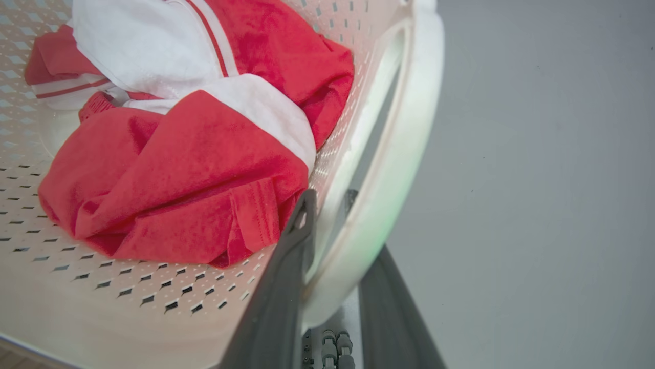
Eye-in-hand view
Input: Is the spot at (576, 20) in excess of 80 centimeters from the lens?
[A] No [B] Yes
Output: [A] No
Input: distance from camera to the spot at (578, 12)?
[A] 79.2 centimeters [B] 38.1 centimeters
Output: [B] 38.1 centimeters
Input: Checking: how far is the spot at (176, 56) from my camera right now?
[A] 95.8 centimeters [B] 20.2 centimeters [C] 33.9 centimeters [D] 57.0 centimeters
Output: [B] 20.2 centimeters
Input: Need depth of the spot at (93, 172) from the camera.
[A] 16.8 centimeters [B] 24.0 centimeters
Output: [A] 16.8 centimeters
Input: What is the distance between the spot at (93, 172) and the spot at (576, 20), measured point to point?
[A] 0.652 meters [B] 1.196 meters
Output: [A] 0.652 meters
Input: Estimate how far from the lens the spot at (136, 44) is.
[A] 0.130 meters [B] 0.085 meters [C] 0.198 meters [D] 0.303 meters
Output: [C] 0.198 meters
